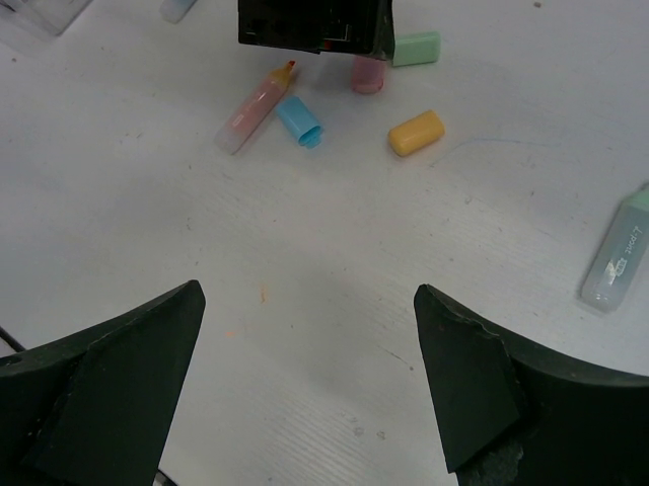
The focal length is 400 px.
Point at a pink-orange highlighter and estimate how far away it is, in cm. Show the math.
Location: (257, 106)
Opposite edges: (249, 97), (268, 113)
Size in the image = sqrt((268 - 249)^2 + (113 - 97)^2) = 25 px
True size: about 2.2 cm
Depth = focal length * true size / size in the image = 400 * 2.2 / 25 = 35.2 cm
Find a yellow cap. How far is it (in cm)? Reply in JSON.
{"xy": [417, 133], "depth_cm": 30.6}
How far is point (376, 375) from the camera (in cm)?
27.6
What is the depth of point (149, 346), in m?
0.105
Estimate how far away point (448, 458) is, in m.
0.112
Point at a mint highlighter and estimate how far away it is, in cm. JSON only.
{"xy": [619, 252], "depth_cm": 26.3}
